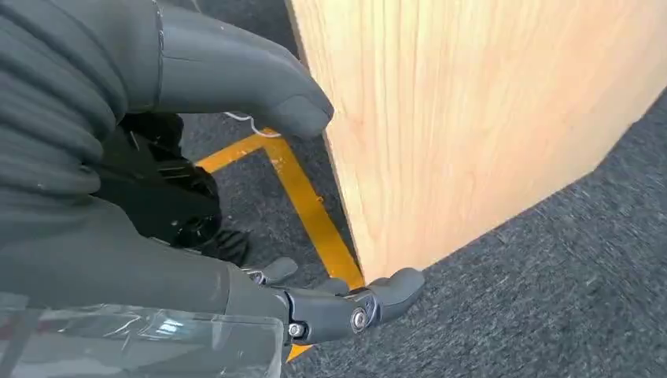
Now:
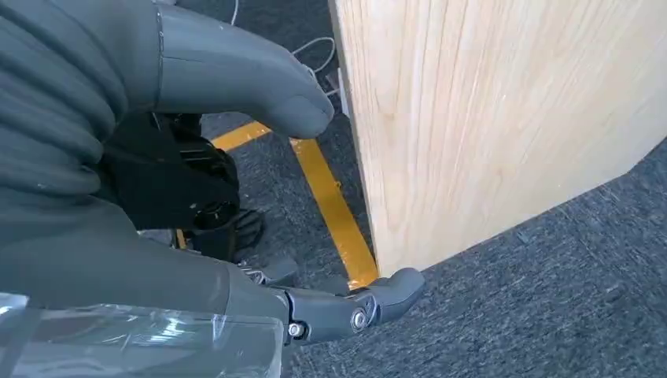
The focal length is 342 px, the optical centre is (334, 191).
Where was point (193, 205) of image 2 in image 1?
[174, 222]
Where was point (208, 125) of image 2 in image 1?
[187, 149]
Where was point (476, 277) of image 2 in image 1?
[461, 281]
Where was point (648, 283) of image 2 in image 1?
[623, 273]
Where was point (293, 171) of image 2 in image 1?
[275, 189]
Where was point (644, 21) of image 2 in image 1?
[583, 25]
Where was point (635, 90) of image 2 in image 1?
[587, 89]
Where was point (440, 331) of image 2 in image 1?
[430, 338]
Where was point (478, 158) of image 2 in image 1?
[449, 160]
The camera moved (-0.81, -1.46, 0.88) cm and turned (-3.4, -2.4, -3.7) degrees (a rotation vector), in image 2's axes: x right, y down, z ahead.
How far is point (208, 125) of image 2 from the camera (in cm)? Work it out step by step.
In image 1: (187, 149)
Lens distortion: small
With the camera's turn undone = (187, 149) rotated by (3.4, 2.4, 3.7) degrees = (206, 120)
Parallax in y = 120 - 125 = -5 px, too small to triangulate
Estimated depth ~ 100.9 cm
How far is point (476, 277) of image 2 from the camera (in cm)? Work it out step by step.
In image 1: (461, 281)
Lens distortion: small
With the camera's turn undone = (461, 281) rotated by (3.4, 2.4, 3.7) degrees = (470, 269)
Parallax in y = 269 - 277 = -8 px, too small to triangulate
Estimated depth ~ 69.4 cm
